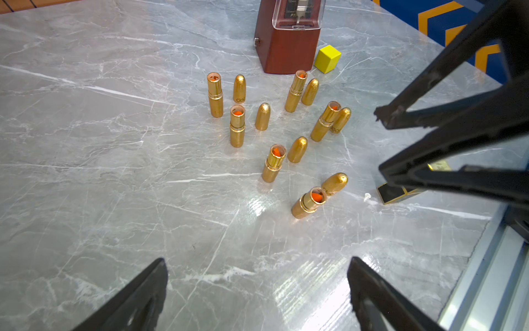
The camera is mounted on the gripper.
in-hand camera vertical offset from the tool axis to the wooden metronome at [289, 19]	up 14 cm
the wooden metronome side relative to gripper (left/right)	right
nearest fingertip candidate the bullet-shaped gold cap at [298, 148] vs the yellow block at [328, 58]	the bullet-shaped gold cap
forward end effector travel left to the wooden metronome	27 cm
